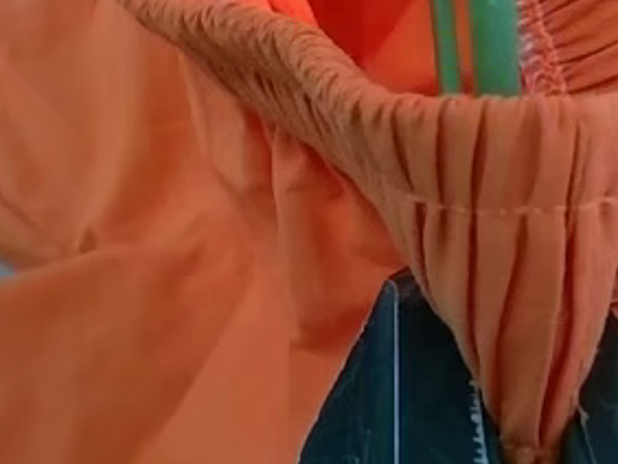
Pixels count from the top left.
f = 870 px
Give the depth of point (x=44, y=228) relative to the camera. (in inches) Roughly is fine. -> 10 inches
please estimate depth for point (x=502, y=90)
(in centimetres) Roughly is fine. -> 7 centimetres
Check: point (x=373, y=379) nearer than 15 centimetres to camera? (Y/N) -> Y
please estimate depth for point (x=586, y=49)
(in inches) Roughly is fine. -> 5 inches
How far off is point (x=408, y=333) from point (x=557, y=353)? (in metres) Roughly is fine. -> 0.01 metres
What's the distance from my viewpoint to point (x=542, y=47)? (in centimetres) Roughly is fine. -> 13 centimetres
